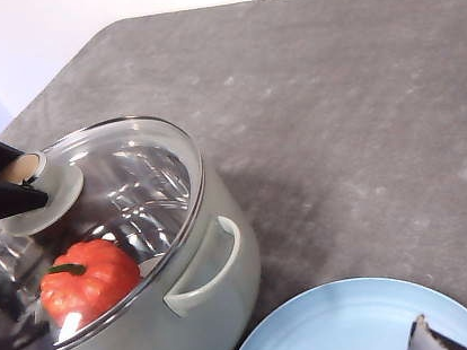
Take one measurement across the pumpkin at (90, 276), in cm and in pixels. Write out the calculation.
Physical size ~ 7.6 cm
Edges: (47, 312), (123, 250)
Size in pixels = sqrt((123 - 47)**2 + (312 - 250)**2) = 98 px
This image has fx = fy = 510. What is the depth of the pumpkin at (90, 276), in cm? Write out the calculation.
Depth = focal length * physical size / size in pixels = 510 * 7.6 / 98 = 39.6 cm
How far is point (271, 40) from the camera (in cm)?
70.5
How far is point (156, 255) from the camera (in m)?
0.502
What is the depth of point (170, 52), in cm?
80.7
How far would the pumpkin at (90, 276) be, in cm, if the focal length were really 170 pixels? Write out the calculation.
Depth = focal length * physical size / size in pixels = 170 * 7.6 / 98 = 13.2 cm
